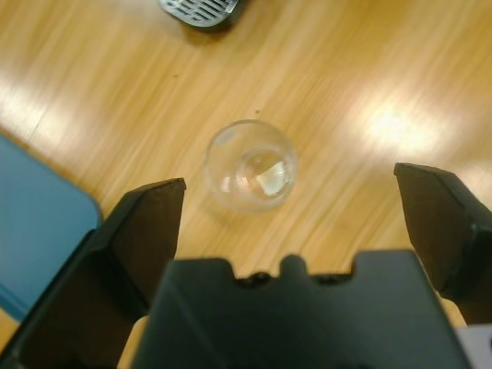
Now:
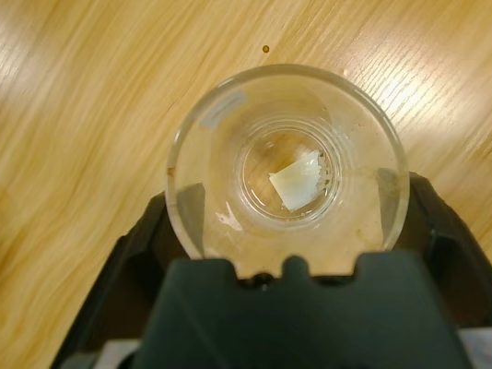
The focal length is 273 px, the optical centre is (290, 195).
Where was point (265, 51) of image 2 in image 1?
[257, 112]
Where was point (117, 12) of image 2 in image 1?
[183, 99]
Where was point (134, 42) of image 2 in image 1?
[192, 113]
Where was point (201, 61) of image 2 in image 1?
[225, 119]
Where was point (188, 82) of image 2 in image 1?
[218, 130]
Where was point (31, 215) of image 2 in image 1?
hidden
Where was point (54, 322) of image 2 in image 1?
hidden
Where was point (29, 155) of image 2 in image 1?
[135, 173]
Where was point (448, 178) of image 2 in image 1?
[364, 172]
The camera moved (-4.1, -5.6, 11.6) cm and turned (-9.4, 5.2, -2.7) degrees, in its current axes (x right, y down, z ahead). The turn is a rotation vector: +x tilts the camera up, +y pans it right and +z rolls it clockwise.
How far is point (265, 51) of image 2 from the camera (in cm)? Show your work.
Same point in image 1: (257, 112)
Lens distortion: small
Without the rotation = (257, 112) rotated by (9.4, -5.2, 2.7) degrees = (234, 56)
Disparity in x = 234 - 265 = -31 px
Pixels from centre = 234 - 290 = -56 px
Depth = (focal length * move right - pixels from centre * move ahead) / disparity = (273 * (-4.1) - (-56) * 11.6) / (-31) = (-1119.3 - (-649.6)) / (-31) = -469.7 / (-31) = 15.2 cm
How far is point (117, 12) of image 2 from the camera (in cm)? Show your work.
Same point in image 1: (183, 99)
Lens distortion: small
Without the rotation = (183, 99) rotated by (9.4, -5.2, 2.7) degrees = (150, 33)
Disparity in x = 150 - 117 = 33 px
Pixels from centre = 150 - 290 = -140 px
Depth = (focal length * move right - pixels from centre * move ahead) / disparity = (273 * (-4.1) - (-140) * 11.6) / 33 = (-1119.3 - (-1624)) / 33 = 504.7 / 33 = 15.3 cm
